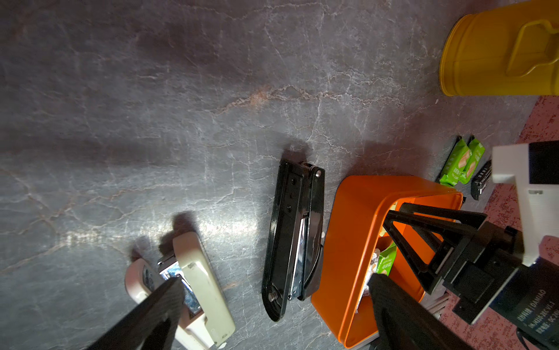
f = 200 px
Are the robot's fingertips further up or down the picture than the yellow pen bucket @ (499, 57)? down
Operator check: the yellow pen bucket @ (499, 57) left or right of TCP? right
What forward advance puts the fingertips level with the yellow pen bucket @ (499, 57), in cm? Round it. 17 cm
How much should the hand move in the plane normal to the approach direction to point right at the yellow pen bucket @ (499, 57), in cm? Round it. right: 24 cm, then up: 10 cm
